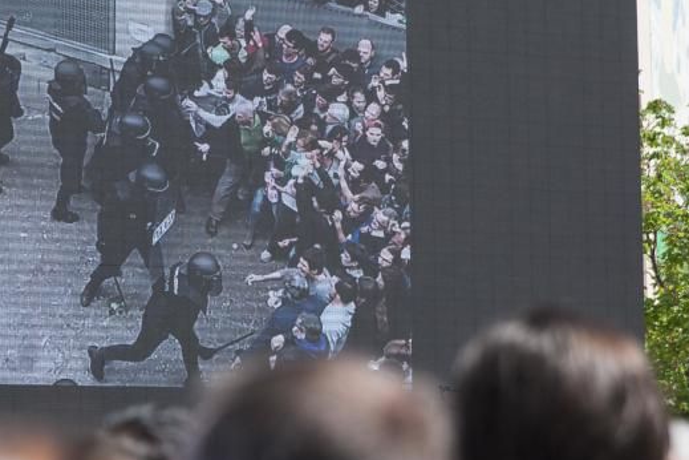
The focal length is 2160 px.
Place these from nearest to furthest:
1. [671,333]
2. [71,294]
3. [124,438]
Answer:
[124,438] → [71,294] → [671,333]

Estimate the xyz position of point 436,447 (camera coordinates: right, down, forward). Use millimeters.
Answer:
(104, 247, 2452)

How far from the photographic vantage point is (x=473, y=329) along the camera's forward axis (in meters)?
21.0

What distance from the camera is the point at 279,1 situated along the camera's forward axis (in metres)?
21.4

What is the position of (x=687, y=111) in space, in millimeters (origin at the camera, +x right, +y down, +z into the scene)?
(4636, -1611, 29226)

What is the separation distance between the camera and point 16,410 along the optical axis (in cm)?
1932

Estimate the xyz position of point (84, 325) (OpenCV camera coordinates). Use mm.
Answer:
(-2378, 869, 19886)

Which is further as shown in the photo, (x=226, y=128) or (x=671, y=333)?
(x=671, y=333)

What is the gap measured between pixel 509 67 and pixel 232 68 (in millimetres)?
2989

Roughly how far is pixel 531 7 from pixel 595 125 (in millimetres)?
1387

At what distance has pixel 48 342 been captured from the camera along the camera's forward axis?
19.7 m

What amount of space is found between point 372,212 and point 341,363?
730 inches

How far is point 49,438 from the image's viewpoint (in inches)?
66.1

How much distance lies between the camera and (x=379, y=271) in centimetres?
2089

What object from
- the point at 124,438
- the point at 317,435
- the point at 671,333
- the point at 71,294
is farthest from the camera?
the point at 671,333

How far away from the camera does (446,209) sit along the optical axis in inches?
833

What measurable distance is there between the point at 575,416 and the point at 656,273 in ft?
74.5

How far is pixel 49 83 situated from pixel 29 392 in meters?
2.88

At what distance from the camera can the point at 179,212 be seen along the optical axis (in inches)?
804

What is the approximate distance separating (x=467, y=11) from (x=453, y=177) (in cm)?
179

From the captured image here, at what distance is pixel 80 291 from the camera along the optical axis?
19.9 metres

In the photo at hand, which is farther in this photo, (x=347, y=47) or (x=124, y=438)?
(x=347, y=47)

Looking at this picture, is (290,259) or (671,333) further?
(671,333)
